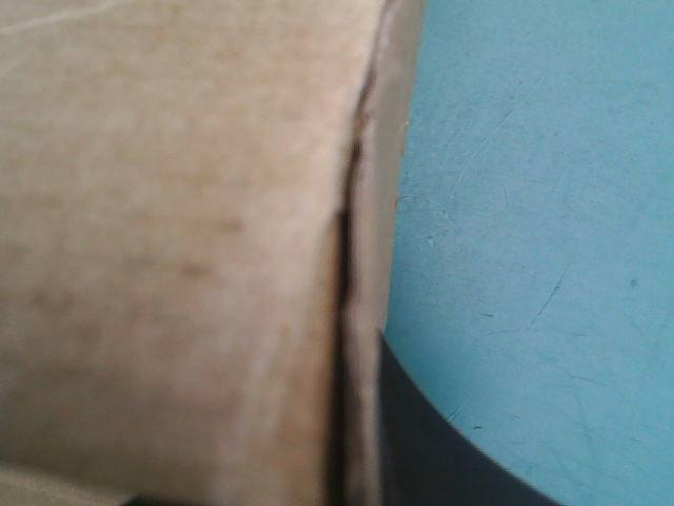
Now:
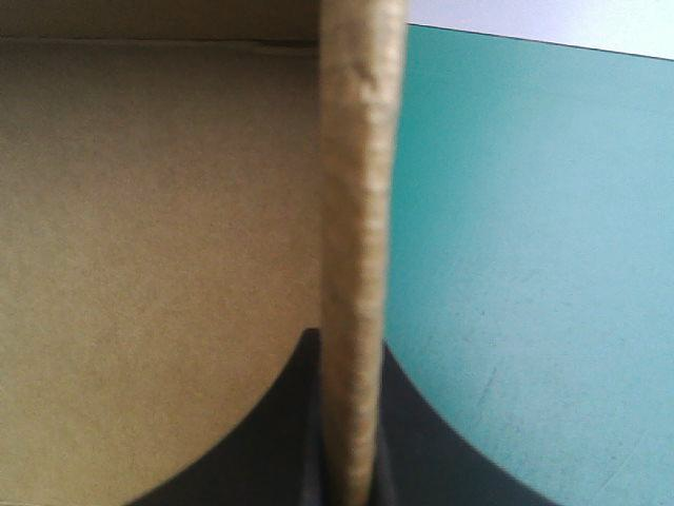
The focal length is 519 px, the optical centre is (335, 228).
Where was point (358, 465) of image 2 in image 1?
moved
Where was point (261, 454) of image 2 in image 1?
on the gripper
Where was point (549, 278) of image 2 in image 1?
out of view
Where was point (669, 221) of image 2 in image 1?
out of view
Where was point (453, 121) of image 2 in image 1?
out of view
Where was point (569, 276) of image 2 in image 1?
out of view
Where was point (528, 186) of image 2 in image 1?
out of view
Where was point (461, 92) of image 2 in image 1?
out of view
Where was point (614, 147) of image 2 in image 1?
out of view
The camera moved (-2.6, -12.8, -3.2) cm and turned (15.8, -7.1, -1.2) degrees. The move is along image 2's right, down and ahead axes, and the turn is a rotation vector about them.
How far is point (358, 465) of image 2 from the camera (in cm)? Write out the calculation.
In image 1: it moved, so can't triangulate
Estimated depth ≈ 7.5 cm
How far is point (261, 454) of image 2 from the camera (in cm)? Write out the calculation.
In image 1: it moves with the camera, so can't triangulate
Estimated depth ≈ 7.0 cm
